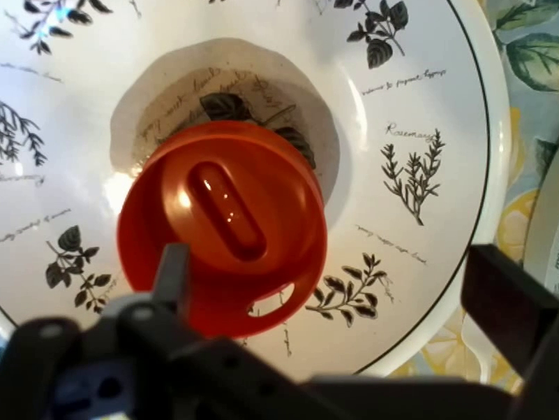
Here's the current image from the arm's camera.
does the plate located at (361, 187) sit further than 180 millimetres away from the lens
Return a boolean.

true

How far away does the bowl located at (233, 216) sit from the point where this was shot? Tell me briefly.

Looks like 341 millimetres.

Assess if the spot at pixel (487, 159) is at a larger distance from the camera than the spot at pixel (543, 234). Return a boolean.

false

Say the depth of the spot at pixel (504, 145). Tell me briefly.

Maybe 278 millimetres.

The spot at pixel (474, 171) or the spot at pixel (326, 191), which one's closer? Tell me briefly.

The spot at pixel (474, 171), it seems.

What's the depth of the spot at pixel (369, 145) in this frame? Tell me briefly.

Approximately 333 millimetres.

